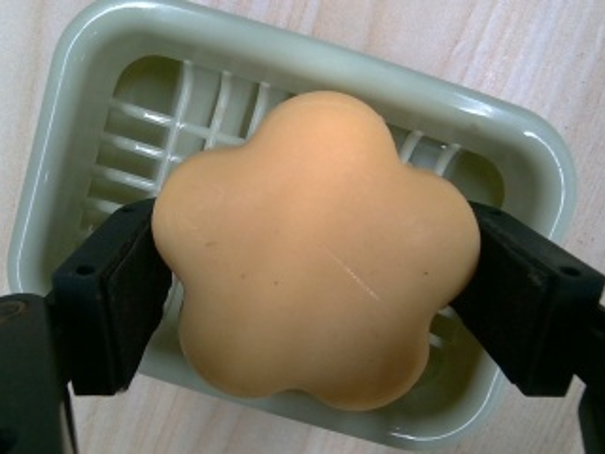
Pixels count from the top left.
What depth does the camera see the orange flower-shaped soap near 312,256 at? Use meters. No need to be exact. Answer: 0.07 meters.
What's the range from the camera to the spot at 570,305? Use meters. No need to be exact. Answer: 0.07 meters.
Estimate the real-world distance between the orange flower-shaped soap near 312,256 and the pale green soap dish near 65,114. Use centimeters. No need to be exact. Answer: 7 centimeters.
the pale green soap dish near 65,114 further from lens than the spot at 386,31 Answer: No.
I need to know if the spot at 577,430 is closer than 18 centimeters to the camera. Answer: Yes.
